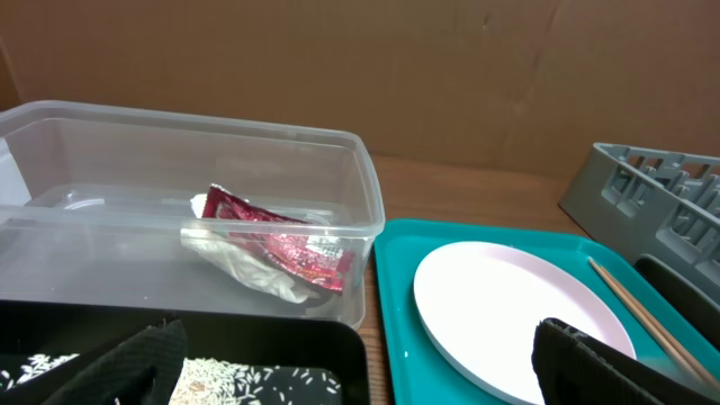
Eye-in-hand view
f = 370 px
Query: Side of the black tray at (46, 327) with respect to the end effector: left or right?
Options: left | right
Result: left
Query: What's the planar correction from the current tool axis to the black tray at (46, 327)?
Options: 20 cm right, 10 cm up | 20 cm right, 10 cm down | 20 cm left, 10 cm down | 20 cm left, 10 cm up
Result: 20 cm left, 10 cm down
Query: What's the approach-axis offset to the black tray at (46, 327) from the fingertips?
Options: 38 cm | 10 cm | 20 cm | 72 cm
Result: 10 cm
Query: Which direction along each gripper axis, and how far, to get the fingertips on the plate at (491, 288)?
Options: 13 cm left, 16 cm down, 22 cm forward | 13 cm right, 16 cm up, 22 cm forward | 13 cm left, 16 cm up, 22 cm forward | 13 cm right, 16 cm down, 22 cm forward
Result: 13 cm right, 16 cm down, 22 cm forward
